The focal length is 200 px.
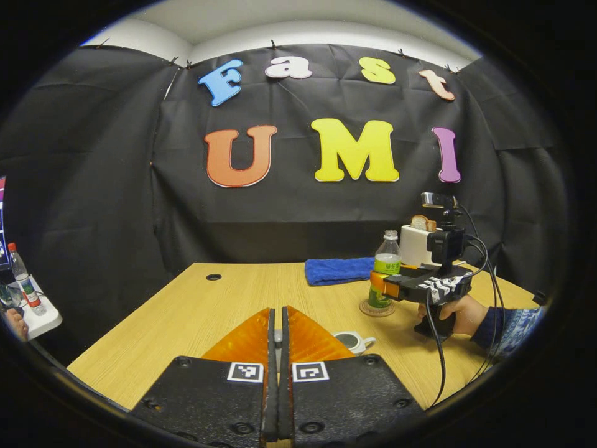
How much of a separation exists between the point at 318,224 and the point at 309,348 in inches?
25.15

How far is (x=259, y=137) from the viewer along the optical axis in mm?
718

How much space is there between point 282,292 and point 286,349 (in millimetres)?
446

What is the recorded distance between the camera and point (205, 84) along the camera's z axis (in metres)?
0.70

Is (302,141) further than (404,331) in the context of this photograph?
Yes

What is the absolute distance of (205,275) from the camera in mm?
594

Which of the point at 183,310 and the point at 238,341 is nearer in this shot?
the point at 238,341

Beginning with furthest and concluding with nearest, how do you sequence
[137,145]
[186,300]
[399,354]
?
1. [137,145]
2. [186,300]
3. [399,354]

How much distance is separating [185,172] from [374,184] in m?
0.76

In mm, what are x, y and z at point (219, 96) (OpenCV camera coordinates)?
(-355, -697, 709)

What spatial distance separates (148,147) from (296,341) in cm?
97.9

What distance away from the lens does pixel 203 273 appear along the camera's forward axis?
61.0 centimetres

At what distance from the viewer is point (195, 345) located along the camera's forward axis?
10.10 inches

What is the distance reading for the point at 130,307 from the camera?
1.688 ft

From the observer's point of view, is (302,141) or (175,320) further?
(302,141)

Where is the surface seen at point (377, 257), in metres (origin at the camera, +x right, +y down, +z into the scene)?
(0.164, 0.077, 0.380)

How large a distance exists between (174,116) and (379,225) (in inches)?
42.05

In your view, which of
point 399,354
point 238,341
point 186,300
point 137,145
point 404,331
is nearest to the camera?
point 238,341

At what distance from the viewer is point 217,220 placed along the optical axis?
722 mm

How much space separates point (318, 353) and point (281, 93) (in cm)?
95.5

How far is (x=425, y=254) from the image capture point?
0.55 m

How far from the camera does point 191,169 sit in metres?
0.71

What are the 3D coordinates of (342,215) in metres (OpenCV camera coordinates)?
(0.161, -0.035, 0.715)
